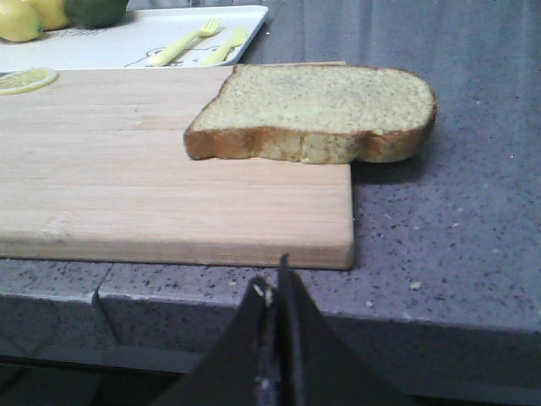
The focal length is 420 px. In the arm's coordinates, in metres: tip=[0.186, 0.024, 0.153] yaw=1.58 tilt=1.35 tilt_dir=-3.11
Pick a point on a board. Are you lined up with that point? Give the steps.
Board: pixel (168, 186)
Going straight down, the gripper lands at: (290, 402)
Error right in the picture ~ -0.061 m
Error up in the picture ~ 0.114 m
Picture right, in the arm's axes = (cos(yaw), sin(yaw)) = (cos(1.58), sin(1.58)) = (-0.009, 1.000)
Picture up, in the arm's axes = (-sin(yaw), cos(yaw)) = (-1.000, -0.009)
Move = error right * picture right + error up * picture up = -0.061 * (-0.009, 1.000) + 0.114 * (-1.000, -0.009) = (-0.113, -0.062) m
New position = tip + move = (0.186, 0.024) + (-0.113, -0.062) = (0.073, -0.038) m
Distance to move = sqrt((-0.113)**2 + (-0.062)**2) = 0.129 m
Lined up (within 0.02 m)? 0.129 >= 0.02, so no
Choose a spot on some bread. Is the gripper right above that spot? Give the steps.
Bread: pixel (316, 110)
Going straight down, the gripper lands at: (290, 402)
Error right in the picture ~ 0.025 m
Error up in the picture ~ 0.159 m
Picture right, in the arm's axes = (cos(yaw), sin(yaw)) = (cos(1.58), sin(1.58)) = (-0.009, 1.000)
Picture up, in the arm's axes = (-sin(yaw), cos(yaw)) = (-1.000, -0.009)
Move = error right * picture right + error up * picture up = 0.025 * (-0.009, 1.000) + 0.159 * (-1.000, -0.009) = (-0.159, 0.024) m
New position = tip + move = (0.186, 0.024) + (-0.159, 0.024) = (0.027, 0.048) m
Distance to move = sqrt((-0.159)**2 + 0.024**2) = 0.161 m
Lined up (within 0.02 m)? 0.161 >= 0.02, so no
